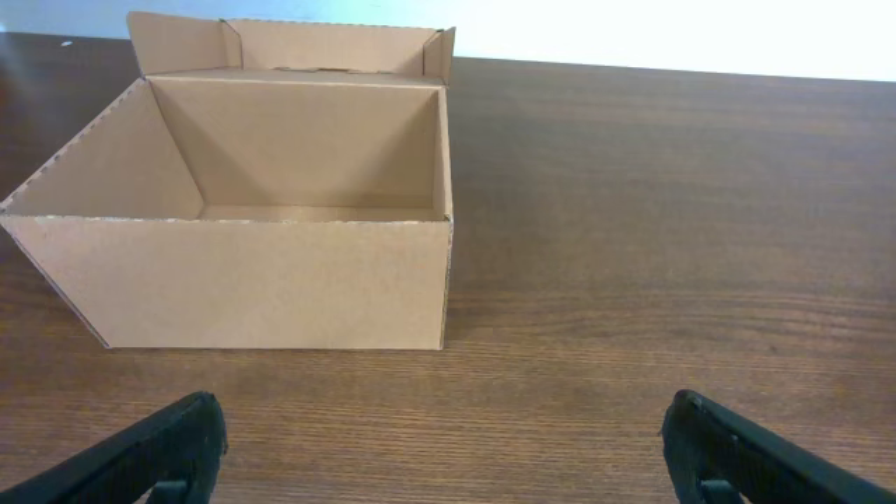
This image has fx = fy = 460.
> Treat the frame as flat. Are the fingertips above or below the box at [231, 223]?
below
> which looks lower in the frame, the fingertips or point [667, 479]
point [667, 479]
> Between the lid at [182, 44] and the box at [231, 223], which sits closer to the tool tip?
the box
